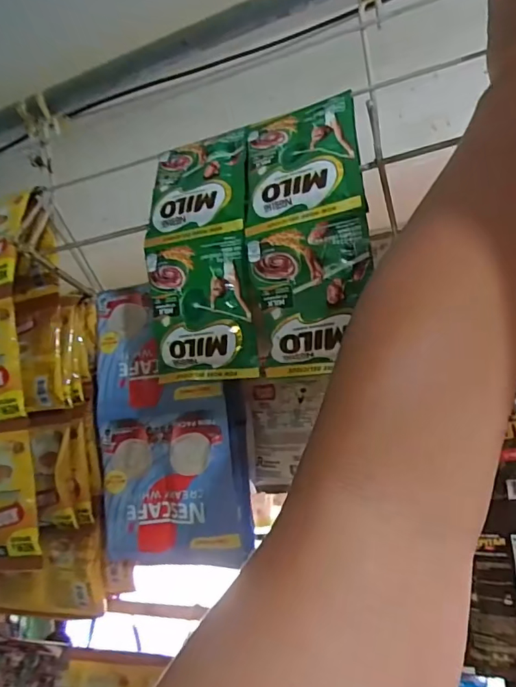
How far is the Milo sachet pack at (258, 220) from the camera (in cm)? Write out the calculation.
Edge pixels: (303, 107), (303, 377)
Actual size ≈ 19.6 cm
Size in pixels = 377 - 107 = 270 px
Focal length ≈ 480 px
Depth = focal length · actual size / size in pixels = 480 · 19.6 / 270 = 34.8 cm
